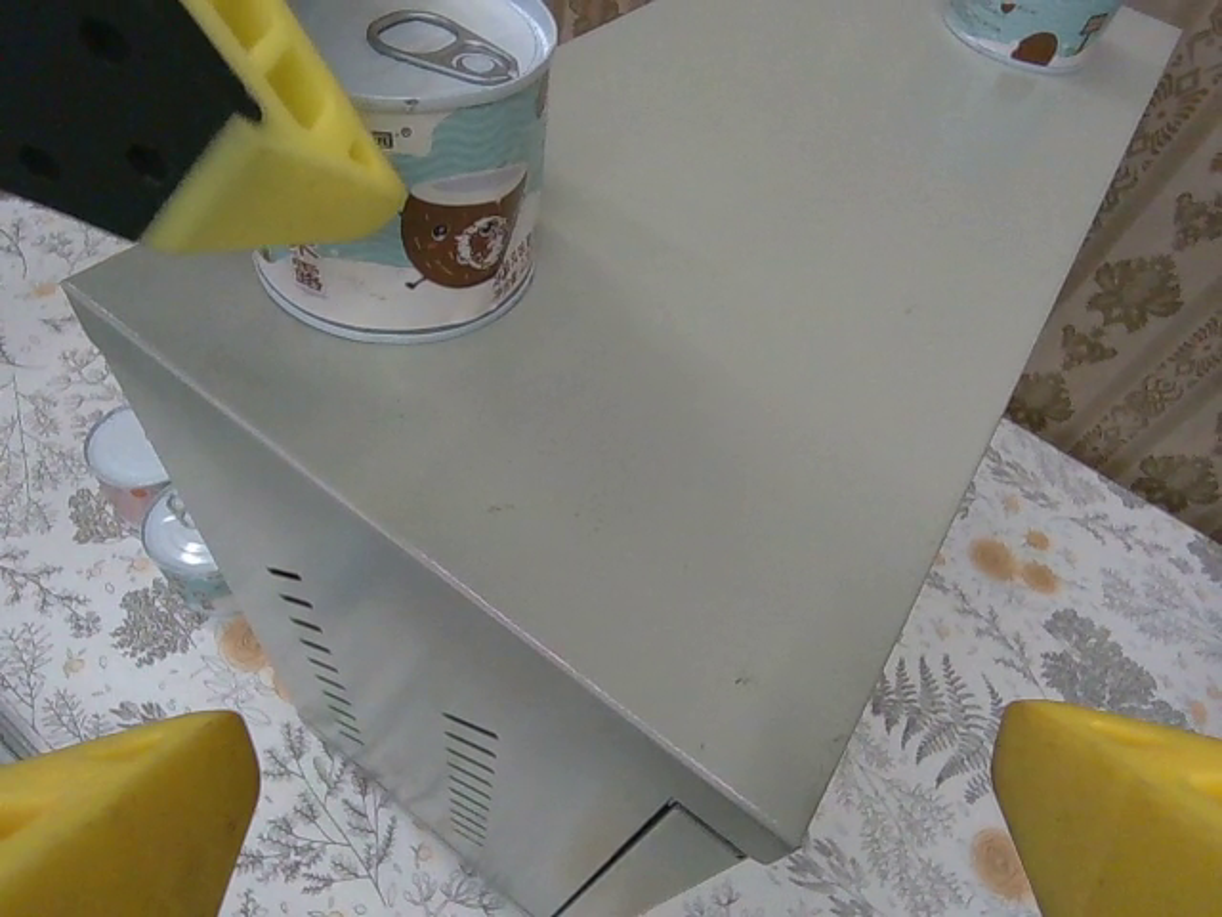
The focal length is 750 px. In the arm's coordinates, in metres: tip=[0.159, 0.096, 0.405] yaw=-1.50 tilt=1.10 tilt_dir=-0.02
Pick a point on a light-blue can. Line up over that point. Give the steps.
Light-blue can: pixel (1051, 37)
Spot straight below the gripper: (581, 822)
Offset right in the image ≈ 0.213 m
Offset up in the image ≈ 0.336 m
Image right, in the arm's axes = (cos(yaw), sin(yaw)) = (cos(-1.50), sin(-1.50)) = (0.071, -0.997)
Image up, in the arm's axes = (-sin(yaw), cos(yaw)) = (0.997, 0.071)
Move = offset right × image right + offset up × image up = 0.213 × (0.071, -0.997) + 0.336 × (0.997, 0.071) = (0.350, -0.189) m
New position = tip + move = (0.159, 0.096) + (0.350, -0.189) = (0.509, -0.093) m
Distance to move = √(0.350² + (-0.189)²) = 0.398 m
Lined up before moving (within 0.02 m)? 0.398 ≥ 0.02, so no
